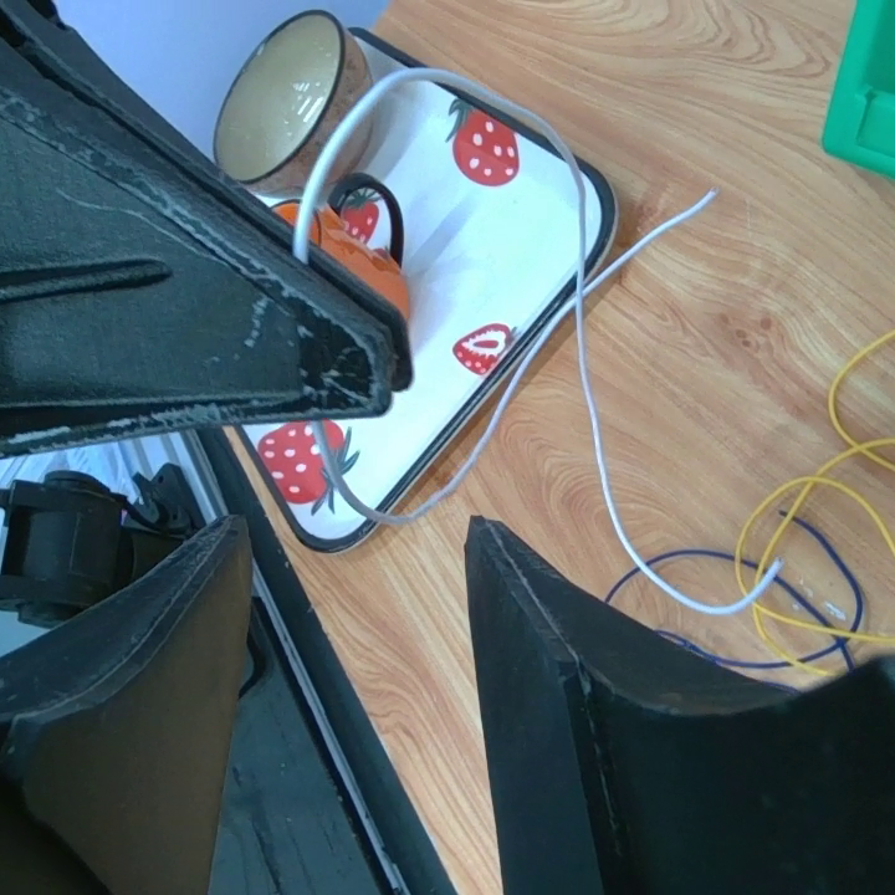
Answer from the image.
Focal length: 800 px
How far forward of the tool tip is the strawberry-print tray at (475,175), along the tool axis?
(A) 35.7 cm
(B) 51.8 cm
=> A
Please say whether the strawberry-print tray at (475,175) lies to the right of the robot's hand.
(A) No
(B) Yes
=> B
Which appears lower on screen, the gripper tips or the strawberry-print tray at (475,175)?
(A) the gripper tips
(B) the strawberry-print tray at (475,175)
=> A
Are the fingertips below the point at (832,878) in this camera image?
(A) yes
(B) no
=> B
